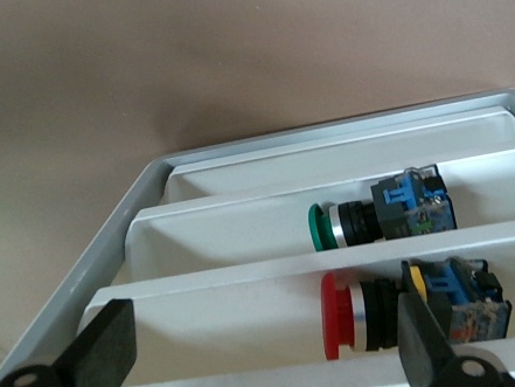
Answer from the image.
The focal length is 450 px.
lateral gap from the fingertips to the red-capped button at (380,315) (mm)	44 to the right
the green-capped button at (382,213) depth value (mm)	238
pre-approach TCP alignment for the green-capped button at (382,213) (mm)	55 to the right, 15 up
the red-capped button at (380,315) forward separation from the fingertips along the gripper's axis (mm)	19
